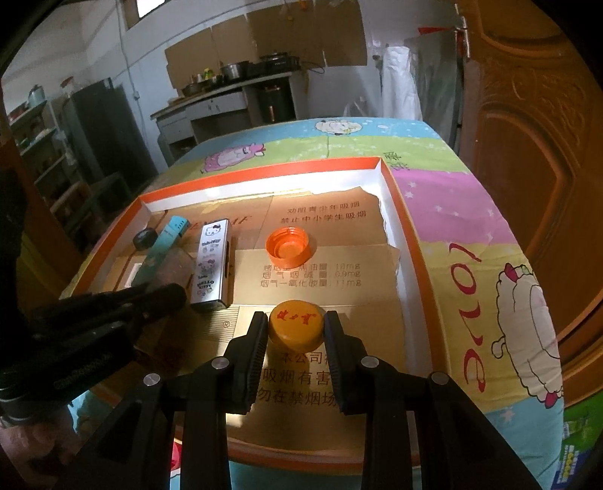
From where the camera stands, is the cartoon sheep cloth or the tray closer?
The cartoon sheep cloth

How wide do my fingers need to spread to hold the orange cap?
Approx. 2.9 cm

Find the depth of the Hello Kitty box.
Approx. 15.6 cm

Depth of the orange cap from the viewer?
Approx. 16.3 cm

